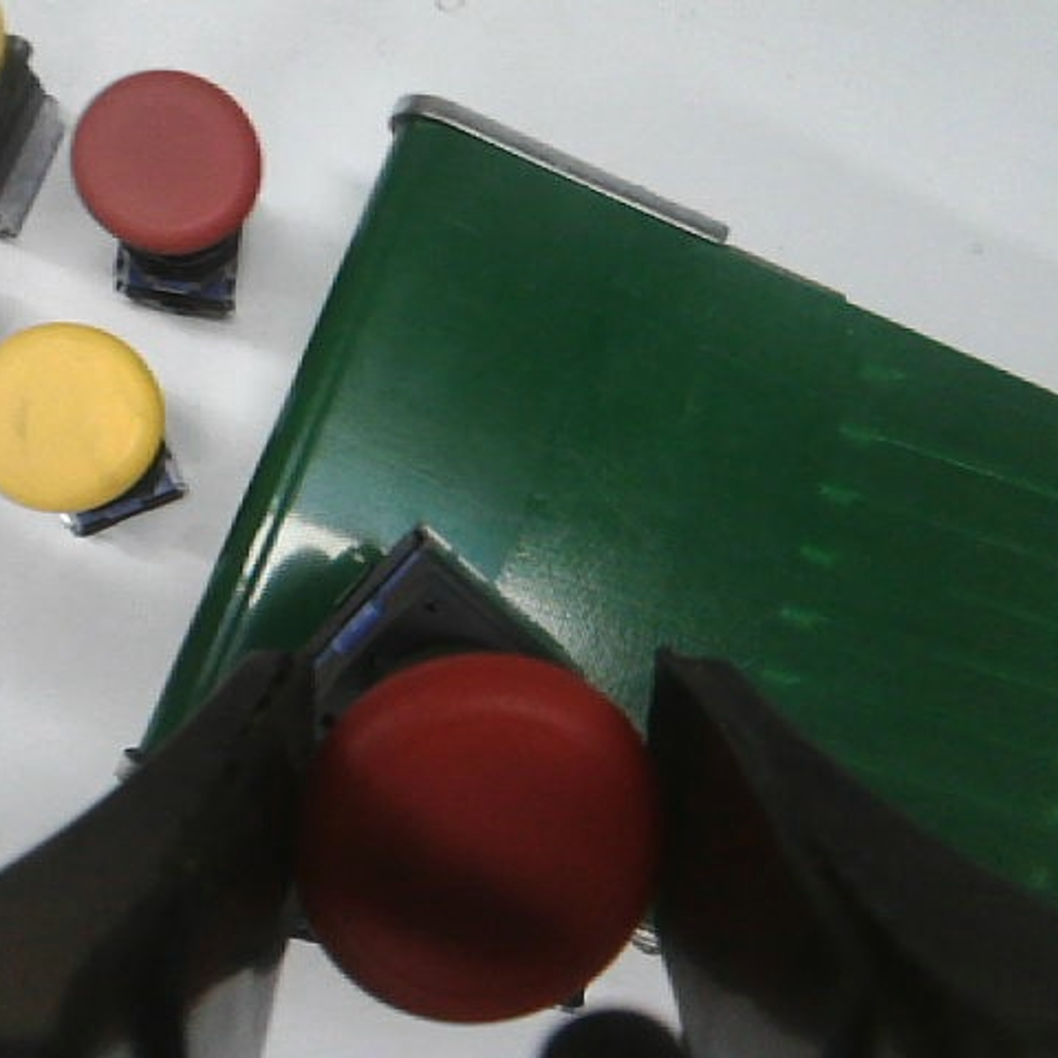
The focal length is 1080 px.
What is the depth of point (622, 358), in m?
0.245
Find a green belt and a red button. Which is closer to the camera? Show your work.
Green belt: pixel (726, 508), depth ~ 24.6 cm
Red button: pixel (479, 847), depth ~ 10.9 cm
Depths: 10.9 < 24.6
Answer: red button
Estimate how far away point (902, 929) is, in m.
0.068
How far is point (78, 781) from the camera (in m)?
0.280
